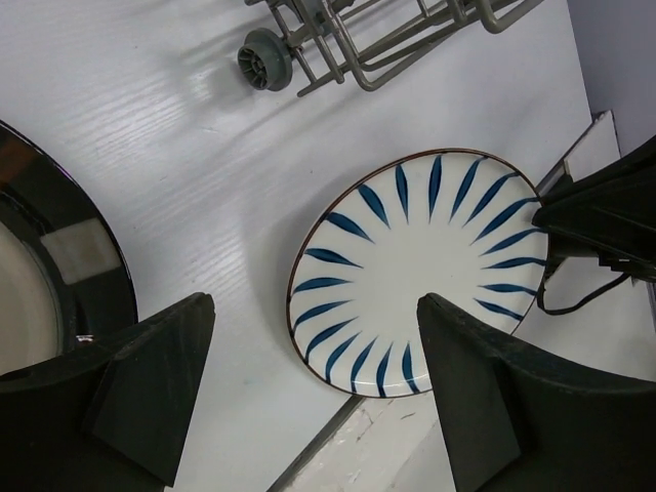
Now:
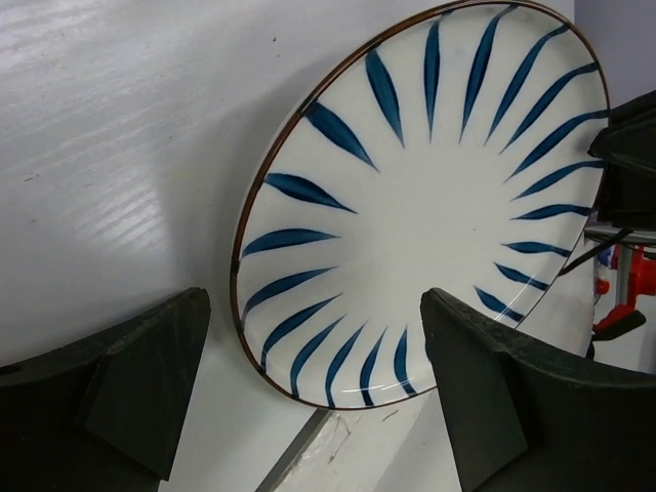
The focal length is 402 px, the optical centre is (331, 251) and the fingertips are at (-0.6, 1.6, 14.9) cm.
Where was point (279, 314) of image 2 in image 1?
[316, 328]
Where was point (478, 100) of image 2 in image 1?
[438, 198]
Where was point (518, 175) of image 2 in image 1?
[481, 239]
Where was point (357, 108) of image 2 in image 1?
[356, 211]
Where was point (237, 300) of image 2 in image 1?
[290, 318]
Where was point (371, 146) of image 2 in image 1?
[368, 229]
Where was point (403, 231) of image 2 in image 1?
[394, 278]
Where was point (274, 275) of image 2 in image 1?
[312, 304]
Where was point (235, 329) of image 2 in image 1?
[289, 335]
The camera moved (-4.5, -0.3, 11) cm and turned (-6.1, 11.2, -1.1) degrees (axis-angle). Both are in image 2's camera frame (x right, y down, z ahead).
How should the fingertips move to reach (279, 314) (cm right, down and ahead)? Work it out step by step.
In image 1: (316, 328)
Lens distortion: small
Corrected for the turn = (316, 328) rotated by (6.1, -11.2, 1.1) degrees = (235, 285)
Shift in x = 235 - 279 = -44 px
Pixels from centre = 235 - 331 = -96 px
Depth = (focal length * move right - pixels from centre * move ahead) / shift = (402 * (-4.5) - (-96) * 11) / (-44) = (-1809 - (-1056)) / (-44) = -753 / (-44) = 17.1 cm
Right of the camera = (x - centre x) * depth / focal length = (279 - 331) * 17.1 / 402 = -2.2 cm
Down from the camera = (y - centre y) * depth / focal length = (314 - 251) * 17.1 / 402 = 2.7 cm
Offset = (right, down, depth) - fingertips = (-2.2, 2.7, 17.1) - (-0.6, 1.6, 14.9) = (-1.6, 1.1, 2.2) cm
Between the fingers? no
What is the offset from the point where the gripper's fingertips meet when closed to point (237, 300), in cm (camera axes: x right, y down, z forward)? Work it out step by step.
In image 1: (290, 318)
Lens distortion: small
Corrected for the turn = (290, 318) rotated by (6.1, -11.2, 1.1) degrees = (208, 275)
Shift in x = 208 - 237 = -29 px
Pixels from centre = 208 - 331 = -123 px
Depth = (focal length * move right - pixels from centre * move ahead) / shift = (402 * (-4.5) - (-123) * 11) / (-29) = (-1809 - (-1353)) / (-29) = -456 / (-29) = 15.7 cm
Right of the camera = (x - centre x) * depth / focal length = (237 - 331) * 15.7 / 402 = -3.7 cm
Down from the camera = (y - centre y) * depth / focal length = (300 - 251) * 15.7 / 402 = 1.9 cm
Offset = (right, down, depth) - fingertips = (-3.7, 1.9, 15.7) - (-0.6, 1.6, 14.9) = (-3.1, 0.3, 0.8) cm
Between the fingers? maybe
